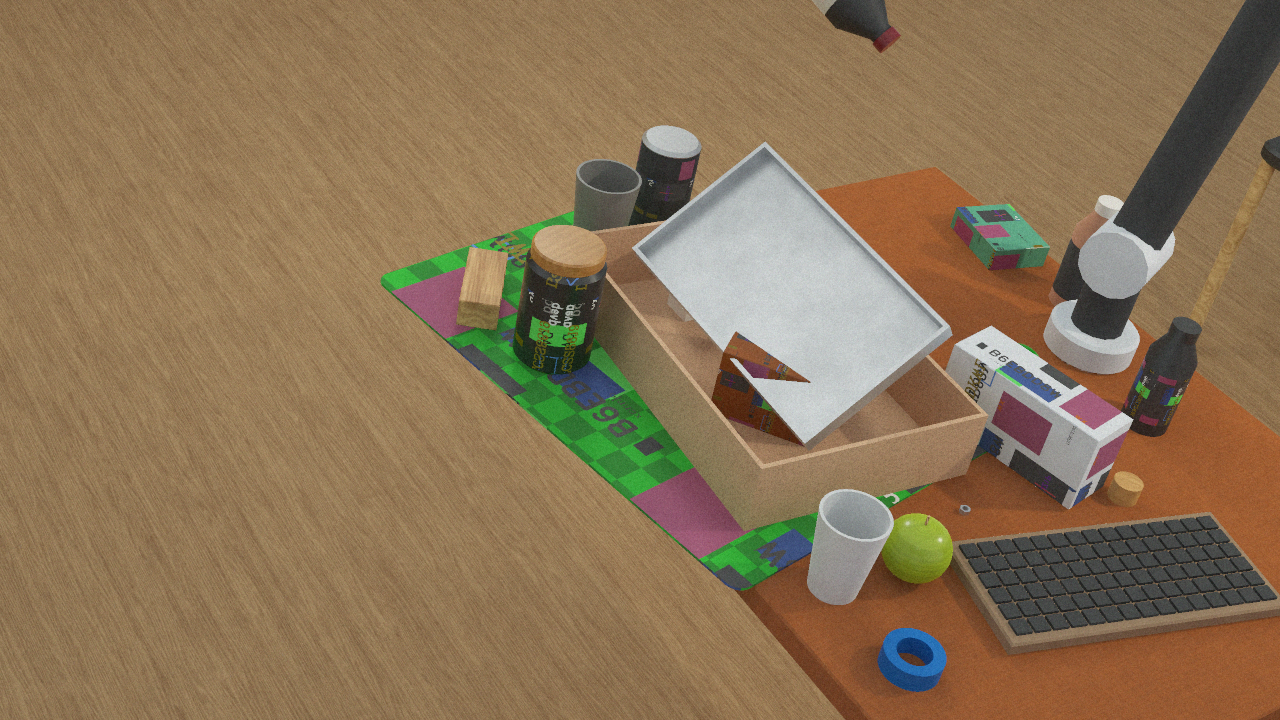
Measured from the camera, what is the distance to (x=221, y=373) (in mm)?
2649

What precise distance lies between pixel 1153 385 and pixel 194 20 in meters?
2.546

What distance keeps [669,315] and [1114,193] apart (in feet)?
7.336

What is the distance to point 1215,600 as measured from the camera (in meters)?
1.495

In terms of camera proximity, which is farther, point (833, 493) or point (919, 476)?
point (919, 476)

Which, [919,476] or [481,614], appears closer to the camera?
[919,476]

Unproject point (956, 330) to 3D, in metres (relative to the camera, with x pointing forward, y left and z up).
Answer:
(1.809, -0.350, 0.033)

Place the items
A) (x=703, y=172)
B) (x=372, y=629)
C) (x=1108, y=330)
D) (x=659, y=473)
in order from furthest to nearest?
(x=703, y=172), (x=372, y=629), (x=1108, y=330), (x=659, y=473)

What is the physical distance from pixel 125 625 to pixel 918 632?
48.66 inches

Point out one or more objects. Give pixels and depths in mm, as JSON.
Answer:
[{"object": "box", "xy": [999, 237], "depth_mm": 1932}, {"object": "tray", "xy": [792, 292], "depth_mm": 1592}]

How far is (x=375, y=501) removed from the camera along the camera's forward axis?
247.3 cm

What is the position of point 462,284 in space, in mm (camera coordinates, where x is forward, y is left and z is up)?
(1659, 180, 77)

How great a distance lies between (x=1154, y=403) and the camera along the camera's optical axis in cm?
168.7

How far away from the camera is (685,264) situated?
1.640 meters

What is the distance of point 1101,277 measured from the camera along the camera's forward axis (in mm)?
1731

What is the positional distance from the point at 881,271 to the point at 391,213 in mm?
1700

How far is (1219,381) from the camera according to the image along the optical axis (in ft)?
10.298

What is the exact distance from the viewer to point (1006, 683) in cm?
138.8
